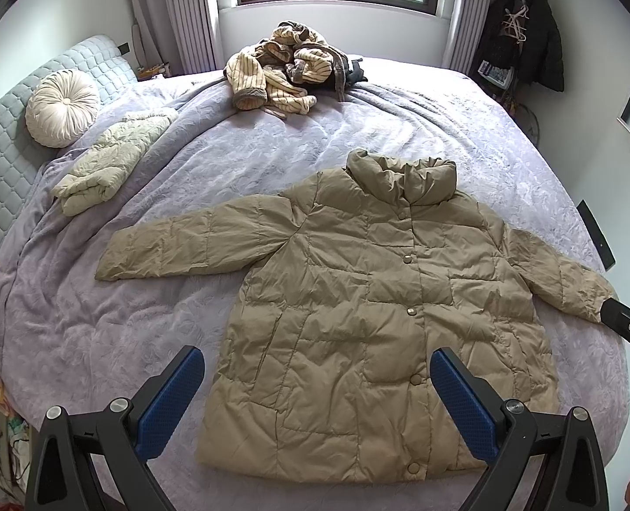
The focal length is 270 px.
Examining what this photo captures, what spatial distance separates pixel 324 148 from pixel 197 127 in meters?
0.413

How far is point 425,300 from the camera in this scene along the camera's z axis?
372mm

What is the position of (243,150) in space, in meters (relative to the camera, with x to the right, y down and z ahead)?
(-0.193, -0.285, 0.683)

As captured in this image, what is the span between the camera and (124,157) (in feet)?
1.781

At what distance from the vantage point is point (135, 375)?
326mm

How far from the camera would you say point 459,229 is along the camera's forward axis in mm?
456

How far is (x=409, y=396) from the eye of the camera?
0.937 feet

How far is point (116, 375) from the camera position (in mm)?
321

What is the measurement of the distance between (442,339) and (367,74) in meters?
1.173

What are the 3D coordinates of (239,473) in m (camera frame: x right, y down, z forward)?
(-0.094, 0.270, 0.250)

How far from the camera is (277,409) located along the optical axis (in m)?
0.284

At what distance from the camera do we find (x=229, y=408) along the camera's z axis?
28.3 cm

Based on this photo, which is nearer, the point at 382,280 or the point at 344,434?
the point at 344,434

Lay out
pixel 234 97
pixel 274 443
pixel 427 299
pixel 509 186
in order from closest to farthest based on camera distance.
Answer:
pixel 274 443 < pixel 427 299 < pixel 509 186 < pixel 234 97

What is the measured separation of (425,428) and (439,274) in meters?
0.236

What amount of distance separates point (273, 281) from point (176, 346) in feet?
0.607

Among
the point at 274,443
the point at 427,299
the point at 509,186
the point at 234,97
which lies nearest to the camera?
the point at 274,443

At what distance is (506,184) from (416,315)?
53.7 cm

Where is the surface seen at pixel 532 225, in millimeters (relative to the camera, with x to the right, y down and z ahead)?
(524, -82, 503)

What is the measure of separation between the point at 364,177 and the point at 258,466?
49.7 cm

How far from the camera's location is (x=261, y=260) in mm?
434

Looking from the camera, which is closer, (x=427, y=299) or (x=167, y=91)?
(x=427, y=299)

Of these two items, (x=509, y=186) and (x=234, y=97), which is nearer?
(x=509, y=186)
